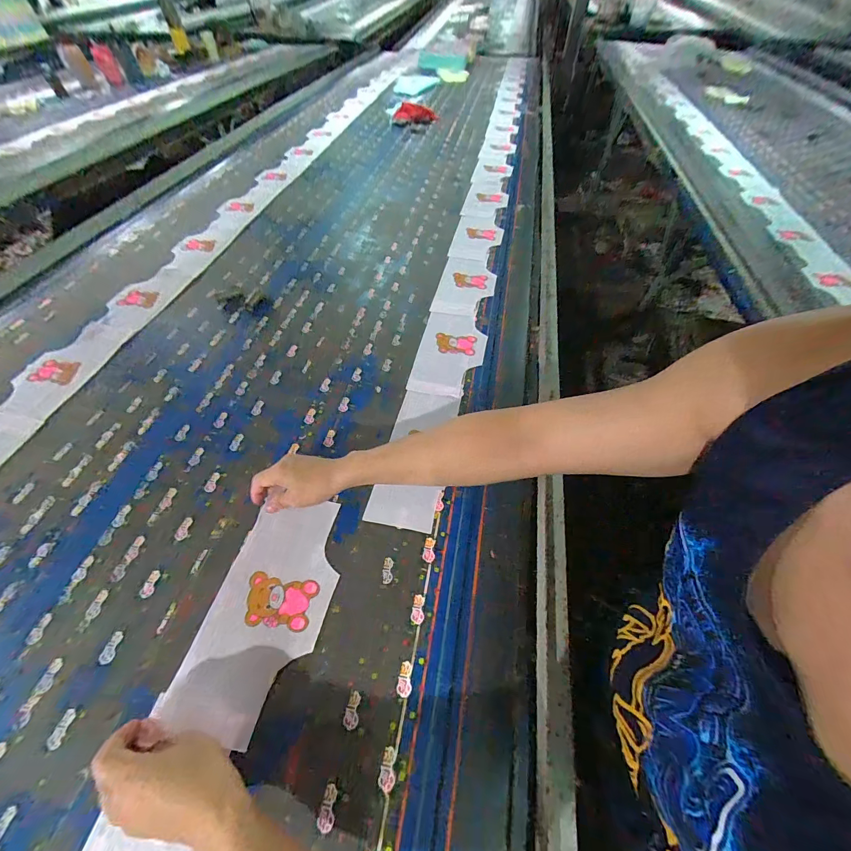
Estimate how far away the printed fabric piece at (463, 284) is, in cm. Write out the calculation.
Endpoints: (476, 261), (456, 314)
Actual size: about 14.1 cm
Size in pixels = sqrt((476 - 456)^2 + (314 - 261)^2) = 57 px
Focal length: about 360 px
Distance from the camera = focal length * actual size / size in pixels = 360 * 14.1 / 57 = 89.1 cm
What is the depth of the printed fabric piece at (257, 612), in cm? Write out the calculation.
Endpoints: (329, 502), (203, 733)
Actual size: about 33.2 cm
Size in pixels = sqrt((329 - 203)^2 + (733 - 502)^2) = 263 px
Distance from the camera = focal length * actual size / size in pixels = 360 * 33.2 / 263 = 45.4 cm
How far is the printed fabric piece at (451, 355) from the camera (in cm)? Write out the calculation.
Endpoints: (462, 316), (437, 395)
Actual size: about 17.2 cm
Size in pixels = sqrt((462 - 437)^2 + (395 - 316)^2) = 83 px
Distance from the camera = focal length * actual size / size in pixels = 360 * 17.2 / 83 = 74.6 cm
